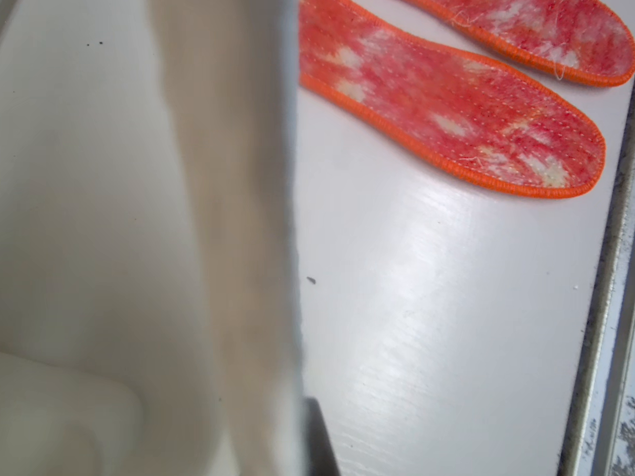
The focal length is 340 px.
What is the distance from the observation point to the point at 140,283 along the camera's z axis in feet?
0.540

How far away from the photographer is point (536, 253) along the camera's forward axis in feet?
0.680

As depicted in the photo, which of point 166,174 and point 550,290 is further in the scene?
point 550,290

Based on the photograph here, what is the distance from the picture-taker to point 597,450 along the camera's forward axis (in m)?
0.197

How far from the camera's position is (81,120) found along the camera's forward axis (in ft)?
0.552

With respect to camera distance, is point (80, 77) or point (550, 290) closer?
point (80, 77)

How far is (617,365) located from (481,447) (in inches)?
3.54

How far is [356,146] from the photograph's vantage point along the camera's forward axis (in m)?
0.195

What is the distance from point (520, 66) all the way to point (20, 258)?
0.299 m

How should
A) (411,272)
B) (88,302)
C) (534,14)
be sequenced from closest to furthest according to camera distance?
(88,302) → (411,272) → (534,14)

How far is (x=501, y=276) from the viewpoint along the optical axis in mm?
201

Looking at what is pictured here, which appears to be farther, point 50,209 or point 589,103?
point 589,103

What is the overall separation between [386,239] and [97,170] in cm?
15.6

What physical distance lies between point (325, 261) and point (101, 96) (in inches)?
5.72

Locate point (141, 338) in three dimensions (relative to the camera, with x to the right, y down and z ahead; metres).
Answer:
(-0.086, 0.045, 0.162)

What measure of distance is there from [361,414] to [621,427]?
142 millimetres

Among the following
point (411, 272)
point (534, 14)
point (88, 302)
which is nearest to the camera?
point (88, 302)

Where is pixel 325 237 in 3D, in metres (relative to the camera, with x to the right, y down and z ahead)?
(0.004, 0.000, 0.185)

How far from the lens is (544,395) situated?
7.77 inches

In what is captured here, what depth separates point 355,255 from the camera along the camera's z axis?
0.187 meters

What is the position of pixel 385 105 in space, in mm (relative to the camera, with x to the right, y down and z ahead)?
(37, -71, 194)

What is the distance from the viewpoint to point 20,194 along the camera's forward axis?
15.9cm

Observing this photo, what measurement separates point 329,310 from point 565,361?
133 millimetres
